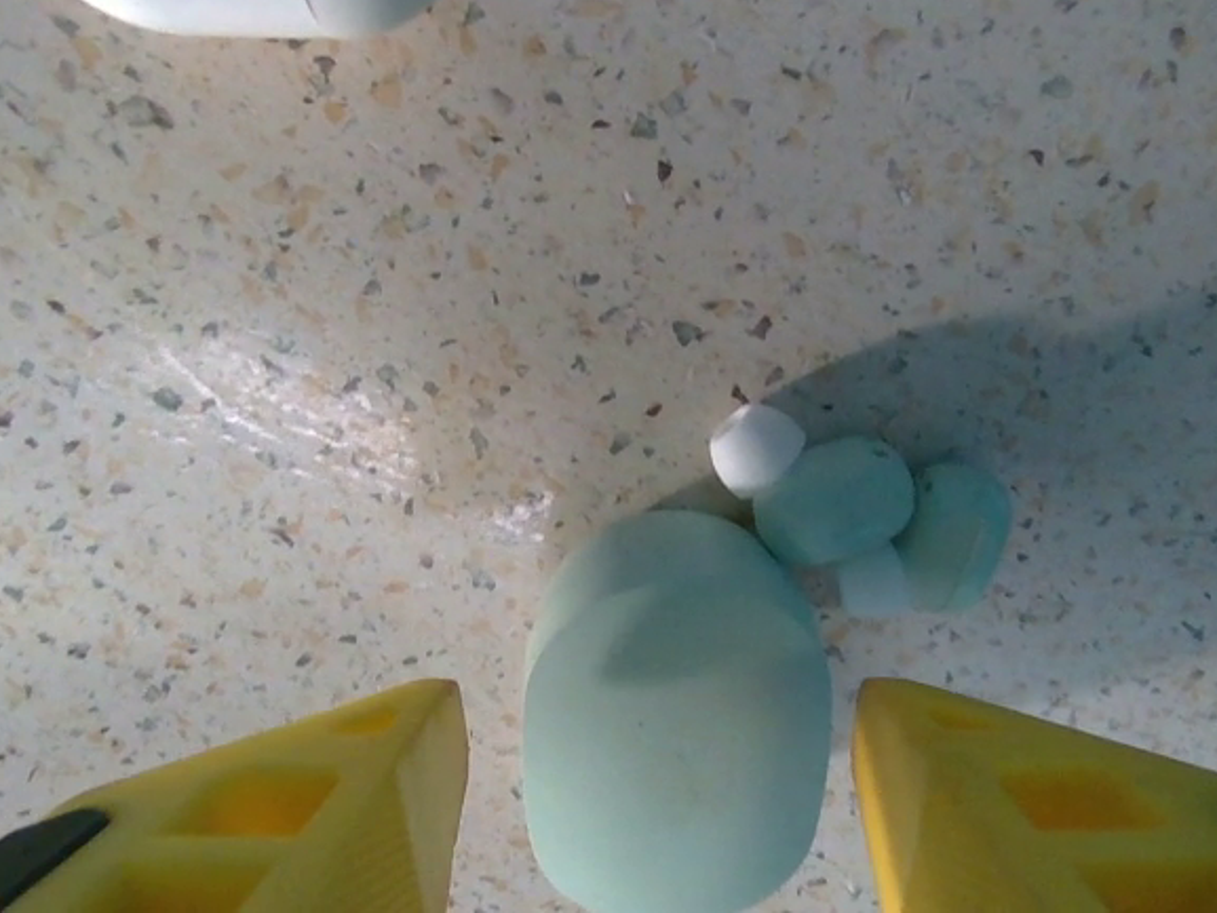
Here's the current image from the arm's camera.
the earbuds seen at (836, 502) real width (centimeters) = 2
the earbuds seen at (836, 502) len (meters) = 0.04
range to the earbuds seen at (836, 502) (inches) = 4
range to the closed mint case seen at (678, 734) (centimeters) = 10
